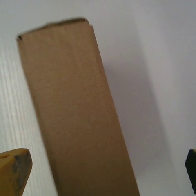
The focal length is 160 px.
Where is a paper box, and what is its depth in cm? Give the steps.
Location: (78, 114)
Edges: (39, 125), (114, 104)
Size in pixels = √((114 − 39)² + (125 − 104)²) = 78 px
Actual size ≈ 4.4 cm
Distance = focal length × actual size / size in pixels = 160 × 4.4 / 78 = 9.0 cm
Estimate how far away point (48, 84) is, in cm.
9.1
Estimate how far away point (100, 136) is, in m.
0.091
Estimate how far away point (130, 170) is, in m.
0.091
